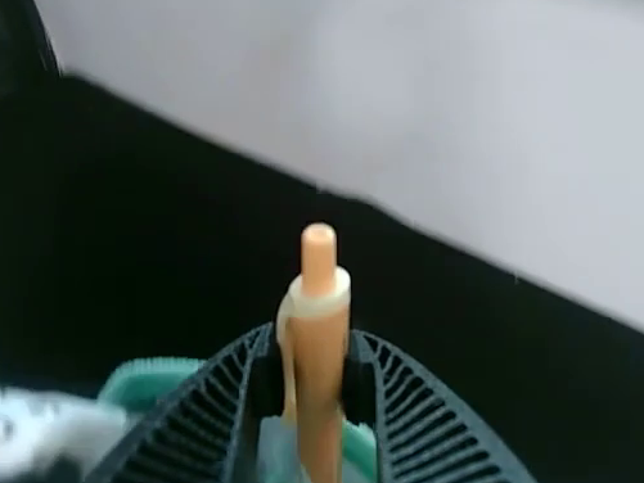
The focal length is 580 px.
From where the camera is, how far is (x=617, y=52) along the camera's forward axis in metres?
0.303

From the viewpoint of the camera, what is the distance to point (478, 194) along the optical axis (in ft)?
1.367

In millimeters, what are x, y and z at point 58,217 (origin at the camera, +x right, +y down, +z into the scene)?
(-236, -21, 532)

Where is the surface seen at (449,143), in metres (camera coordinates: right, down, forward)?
(0.088, -0.068, 0.401)

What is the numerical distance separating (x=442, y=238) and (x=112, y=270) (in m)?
0.271

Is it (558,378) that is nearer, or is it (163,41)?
(558,378)

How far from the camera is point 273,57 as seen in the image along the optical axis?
0.454 meters

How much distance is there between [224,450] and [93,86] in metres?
0.653

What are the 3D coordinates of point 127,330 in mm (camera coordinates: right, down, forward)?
(-144, 66, 436)

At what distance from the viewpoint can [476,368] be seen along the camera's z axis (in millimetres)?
389

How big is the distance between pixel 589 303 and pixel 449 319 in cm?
10.1

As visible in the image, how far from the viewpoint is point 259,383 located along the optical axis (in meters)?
0.118

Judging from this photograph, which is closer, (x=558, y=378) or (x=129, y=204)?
(x=558, y=378)

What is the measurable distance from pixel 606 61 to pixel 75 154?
0.485 metres

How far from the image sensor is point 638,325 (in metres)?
0.398

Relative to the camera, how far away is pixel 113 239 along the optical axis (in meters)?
0.511

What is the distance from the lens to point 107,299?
0.460m

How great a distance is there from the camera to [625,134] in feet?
1.066

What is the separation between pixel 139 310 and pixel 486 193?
0.894 ft

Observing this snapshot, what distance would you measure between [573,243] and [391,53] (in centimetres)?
17.9
